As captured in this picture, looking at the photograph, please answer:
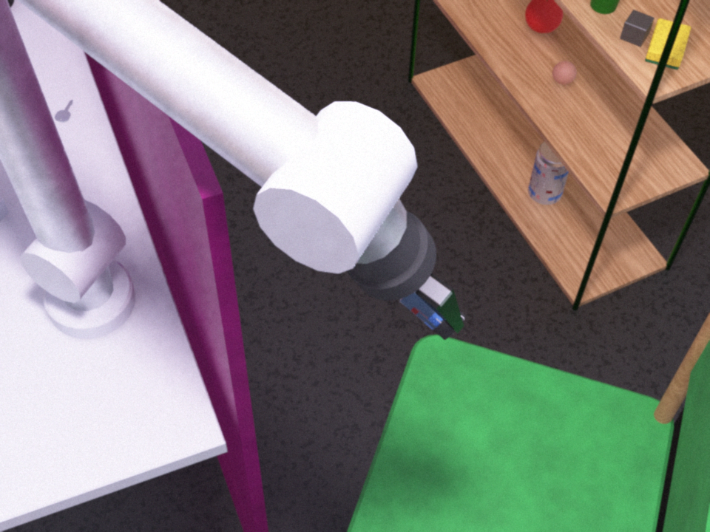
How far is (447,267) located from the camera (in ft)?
7.592

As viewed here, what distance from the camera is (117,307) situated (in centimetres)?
144.8

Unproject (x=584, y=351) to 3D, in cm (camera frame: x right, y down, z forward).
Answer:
(48.5, 18.0, 219.8)

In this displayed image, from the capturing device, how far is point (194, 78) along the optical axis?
83.5 cm

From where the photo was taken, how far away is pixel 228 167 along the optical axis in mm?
2469

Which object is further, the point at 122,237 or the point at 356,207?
the point at 122,237

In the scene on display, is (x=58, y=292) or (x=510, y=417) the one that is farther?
(x=510, y=417)

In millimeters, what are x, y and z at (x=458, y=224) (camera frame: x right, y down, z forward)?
(238, -94, 2384)

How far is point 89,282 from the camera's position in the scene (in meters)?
1.362

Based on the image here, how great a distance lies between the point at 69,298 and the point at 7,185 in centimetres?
33.1

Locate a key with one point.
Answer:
(63,114)

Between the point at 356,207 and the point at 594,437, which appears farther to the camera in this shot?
the point at 594,437

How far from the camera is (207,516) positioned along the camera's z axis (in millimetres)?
1974

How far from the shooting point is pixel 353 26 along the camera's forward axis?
275.5cm

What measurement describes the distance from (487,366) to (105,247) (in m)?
0.631

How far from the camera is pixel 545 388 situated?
5.329 feet

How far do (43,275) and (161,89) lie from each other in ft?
1.963

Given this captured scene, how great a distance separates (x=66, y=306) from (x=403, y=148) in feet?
2.527
